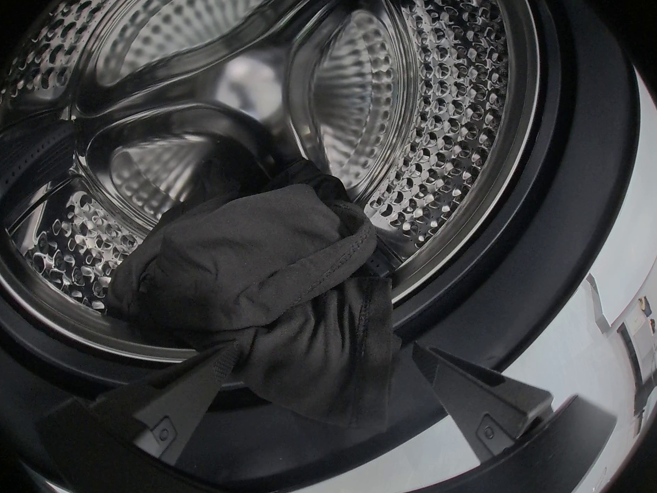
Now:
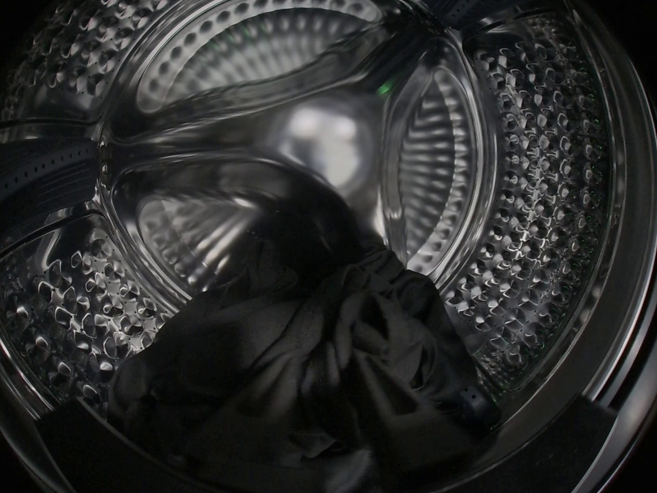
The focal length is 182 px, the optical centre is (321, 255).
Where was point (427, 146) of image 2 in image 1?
[344, 77]
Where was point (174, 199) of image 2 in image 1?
[138, 148]
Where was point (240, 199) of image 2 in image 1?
[189, 136]
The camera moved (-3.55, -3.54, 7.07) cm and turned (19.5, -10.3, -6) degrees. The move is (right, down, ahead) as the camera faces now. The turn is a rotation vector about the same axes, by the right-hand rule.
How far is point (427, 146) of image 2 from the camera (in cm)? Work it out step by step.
Same point in image 1: (344, 77)
Lens distortion: too large to triangulate
Depth by eye ≈ 18.7 cm
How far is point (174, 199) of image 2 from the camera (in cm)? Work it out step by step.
Same point in image 1: (138, 148)
Lens distortion: too large to triangulate
Depth by eye ≈ 14.8 cm
